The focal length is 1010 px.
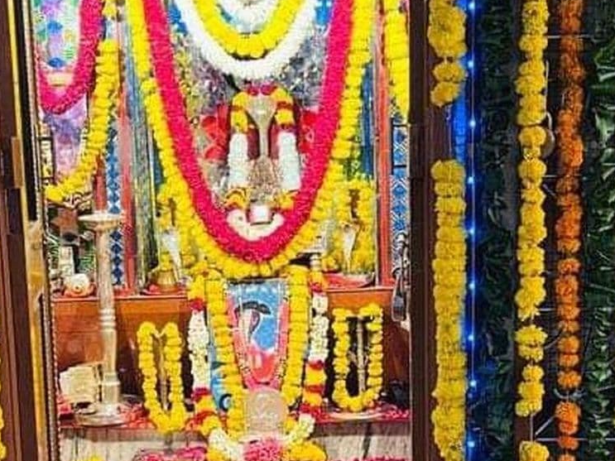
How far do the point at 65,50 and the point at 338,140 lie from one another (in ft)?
4.39

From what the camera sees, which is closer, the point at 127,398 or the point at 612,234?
the point at 612,234

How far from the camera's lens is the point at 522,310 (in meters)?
2.39

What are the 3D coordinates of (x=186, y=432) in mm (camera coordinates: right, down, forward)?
(-551, 920, 4601)

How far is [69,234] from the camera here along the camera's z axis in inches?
186

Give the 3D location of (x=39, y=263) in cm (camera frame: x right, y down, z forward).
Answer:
(-73, 9, 272)

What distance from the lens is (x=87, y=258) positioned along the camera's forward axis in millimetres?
4763

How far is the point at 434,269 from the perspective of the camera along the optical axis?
7.99 feet

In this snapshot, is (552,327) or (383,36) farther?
(383,36)

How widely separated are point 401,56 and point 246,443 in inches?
72.7

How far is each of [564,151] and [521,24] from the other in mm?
303

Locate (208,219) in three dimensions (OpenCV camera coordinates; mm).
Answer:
(-457, -49, 4620)

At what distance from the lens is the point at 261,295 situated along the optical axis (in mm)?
4626

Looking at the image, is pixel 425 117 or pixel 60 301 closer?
pixel 425 117

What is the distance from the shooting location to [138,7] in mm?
4508

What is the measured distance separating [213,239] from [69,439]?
1107mm

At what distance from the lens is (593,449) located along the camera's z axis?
246 cm

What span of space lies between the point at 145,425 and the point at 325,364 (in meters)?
0.87

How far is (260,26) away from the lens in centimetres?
455

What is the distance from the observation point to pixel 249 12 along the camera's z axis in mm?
4527

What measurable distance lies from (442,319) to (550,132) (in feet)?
1.66
